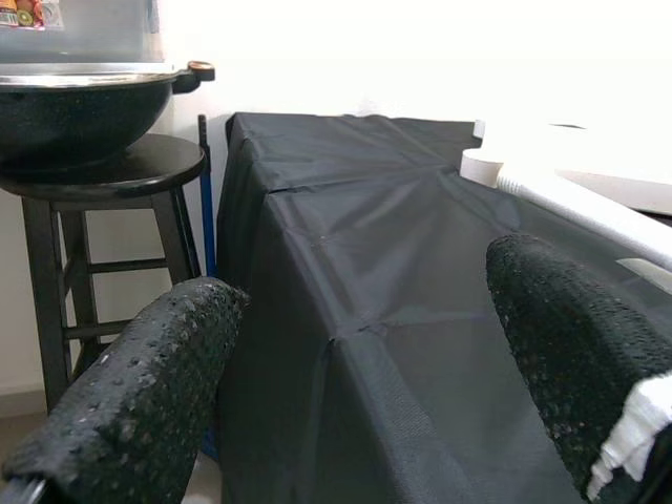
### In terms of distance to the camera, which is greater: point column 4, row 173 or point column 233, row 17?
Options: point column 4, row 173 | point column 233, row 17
point column 233, row 17

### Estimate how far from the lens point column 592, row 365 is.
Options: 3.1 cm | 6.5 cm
6.5 cm

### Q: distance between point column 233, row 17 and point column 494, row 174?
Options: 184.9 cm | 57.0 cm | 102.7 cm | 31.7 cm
57.0 cm

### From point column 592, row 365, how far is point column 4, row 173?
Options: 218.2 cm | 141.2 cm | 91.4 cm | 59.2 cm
59.2 cm

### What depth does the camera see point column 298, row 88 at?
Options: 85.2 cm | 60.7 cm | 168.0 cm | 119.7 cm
85.2 cm

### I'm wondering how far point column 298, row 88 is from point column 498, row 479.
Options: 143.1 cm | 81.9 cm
81.9 cm

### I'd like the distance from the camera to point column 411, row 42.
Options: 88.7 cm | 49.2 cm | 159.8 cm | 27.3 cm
88.7 cm

